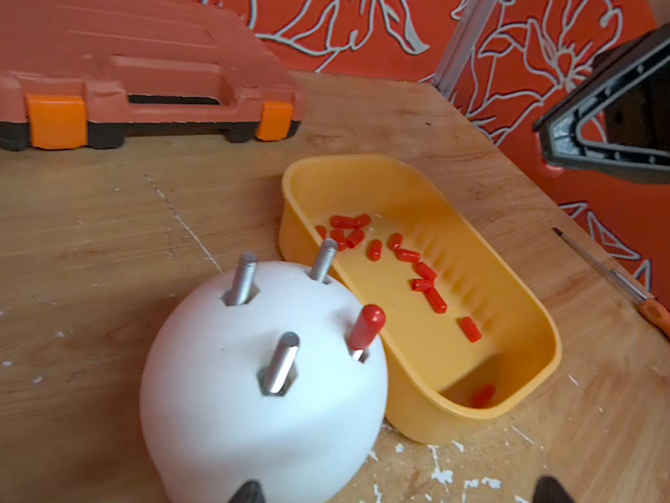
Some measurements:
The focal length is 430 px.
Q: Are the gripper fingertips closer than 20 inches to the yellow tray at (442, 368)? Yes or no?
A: yes
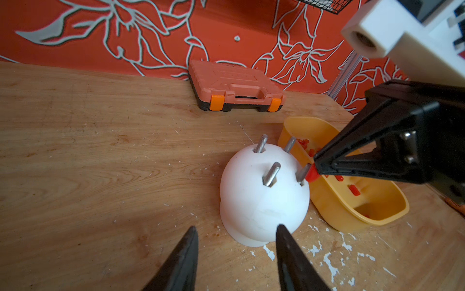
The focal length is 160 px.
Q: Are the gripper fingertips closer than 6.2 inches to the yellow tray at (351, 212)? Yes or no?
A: no
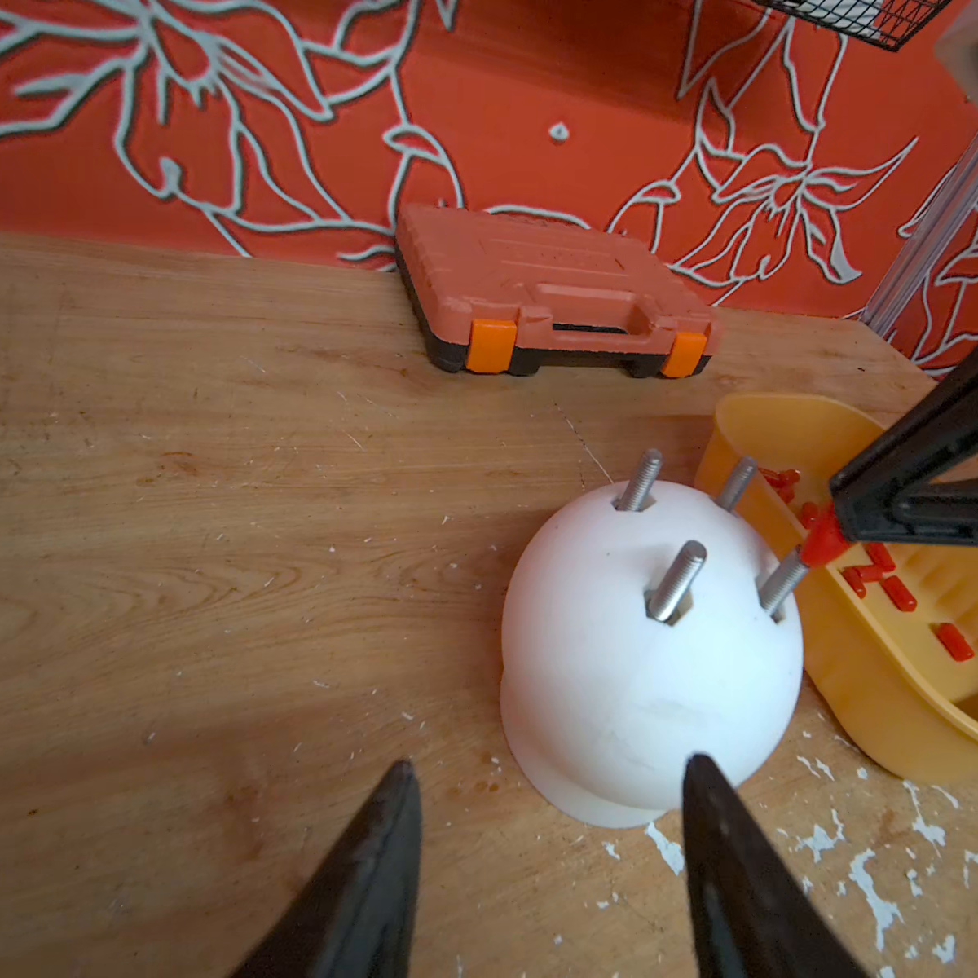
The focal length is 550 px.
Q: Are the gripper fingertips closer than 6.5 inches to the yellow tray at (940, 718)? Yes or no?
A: no
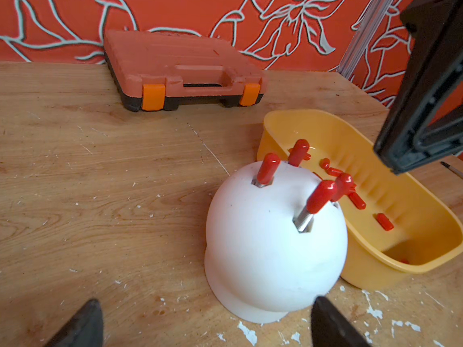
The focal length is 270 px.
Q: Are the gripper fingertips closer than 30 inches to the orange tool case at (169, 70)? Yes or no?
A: yes
